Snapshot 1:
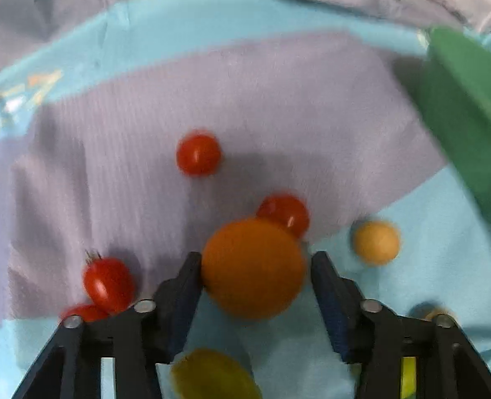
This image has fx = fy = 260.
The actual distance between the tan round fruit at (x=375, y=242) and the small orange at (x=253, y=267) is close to 0.068 meters.
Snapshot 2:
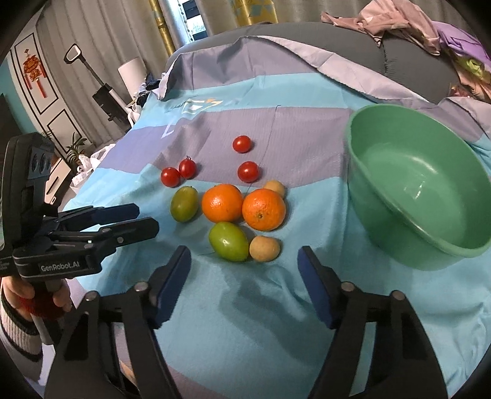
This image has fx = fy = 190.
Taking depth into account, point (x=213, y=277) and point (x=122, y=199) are 0.199 meters apart.
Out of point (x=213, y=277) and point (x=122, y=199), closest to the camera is point (x=213, y=277).
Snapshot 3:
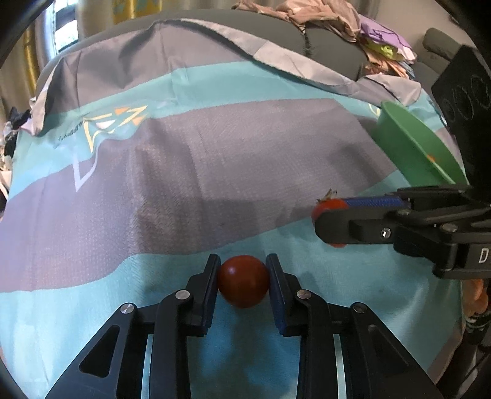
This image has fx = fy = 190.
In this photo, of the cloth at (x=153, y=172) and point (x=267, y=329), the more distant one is the cloth at (x=153, y=172).
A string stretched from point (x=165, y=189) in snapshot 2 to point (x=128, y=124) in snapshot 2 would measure 1.342 meters.
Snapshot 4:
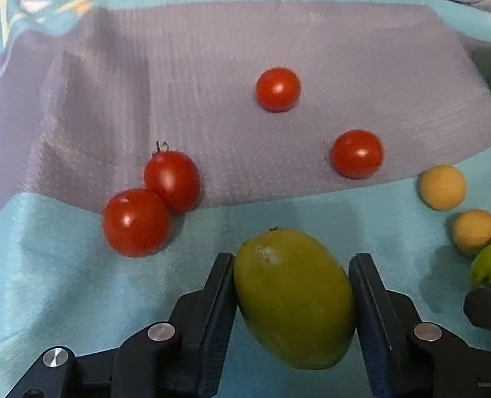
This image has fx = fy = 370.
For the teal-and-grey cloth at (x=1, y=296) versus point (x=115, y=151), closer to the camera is the teal-and-grey cloth at (x=1, y=296).
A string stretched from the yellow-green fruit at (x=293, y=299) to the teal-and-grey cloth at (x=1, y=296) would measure 0.116 meters.
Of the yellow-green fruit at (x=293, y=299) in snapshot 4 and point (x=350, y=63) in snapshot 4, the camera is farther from point (x=350, y=63) in snapshot 4.
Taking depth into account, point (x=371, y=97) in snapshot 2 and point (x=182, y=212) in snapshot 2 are 0.434 meters apart.
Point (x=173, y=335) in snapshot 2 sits 0.134 meters from the camera.
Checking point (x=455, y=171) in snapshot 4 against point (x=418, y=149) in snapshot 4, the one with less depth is point (x=455, y=171) in snapshot 4.
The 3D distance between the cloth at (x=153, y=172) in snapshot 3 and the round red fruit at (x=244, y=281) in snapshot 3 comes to 0.117 meters.
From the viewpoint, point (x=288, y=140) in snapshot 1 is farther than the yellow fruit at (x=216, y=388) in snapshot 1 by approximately 0.089 meters.
